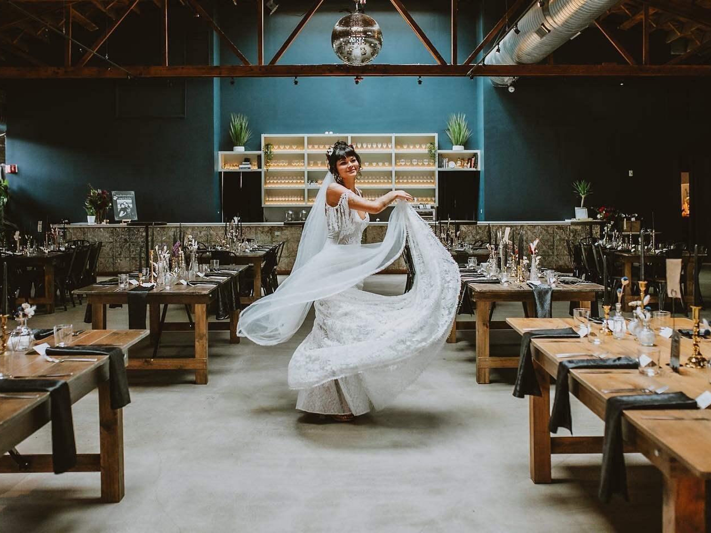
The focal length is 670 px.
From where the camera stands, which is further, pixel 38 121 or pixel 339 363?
pixel 38 121

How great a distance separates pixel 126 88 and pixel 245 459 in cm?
1259

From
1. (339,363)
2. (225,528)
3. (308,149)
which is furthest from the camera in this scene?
(308,149)

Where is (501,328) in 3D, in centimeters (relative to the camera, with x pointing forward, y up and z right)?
(657, -60, 143)

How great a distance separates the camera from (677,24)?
13.5 metres

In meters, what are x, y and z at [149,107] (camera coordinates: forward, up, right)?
(14.37, 3.42, -4.43)

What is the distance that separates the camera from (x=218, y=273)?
628 cm

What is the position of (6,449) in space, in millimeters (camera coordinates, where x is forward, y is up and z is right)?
(2005, -549, -1048)

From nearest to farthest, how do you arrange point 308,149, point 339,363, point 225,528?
point 225,528 < point 339,363 < point 308,149

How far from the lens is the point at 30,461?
9.54 feet

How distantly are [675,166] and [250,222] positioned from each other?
9.33 metres

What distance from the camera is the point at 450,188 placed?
14.6 meters

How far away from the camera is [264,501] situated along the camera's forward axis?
2.99m

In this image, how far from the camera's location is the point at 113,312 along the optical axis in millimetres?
8844

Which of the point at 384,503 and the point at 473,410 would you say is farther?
the point at 473,410

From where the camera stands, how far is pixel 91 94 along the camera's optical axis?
1444 centimetres

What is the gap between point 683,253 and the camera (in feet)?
28.0

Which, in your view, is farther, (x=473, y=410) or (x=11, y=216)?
(x=11, y=216)

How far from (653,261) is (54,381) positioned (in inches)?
313

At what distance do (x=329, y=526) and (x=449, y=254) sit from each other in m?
1.97

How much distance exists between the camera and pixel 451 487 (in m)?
3.15

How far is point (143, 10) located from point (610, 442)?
576 inches

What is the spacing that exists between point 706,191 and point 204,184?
11308 millimetres
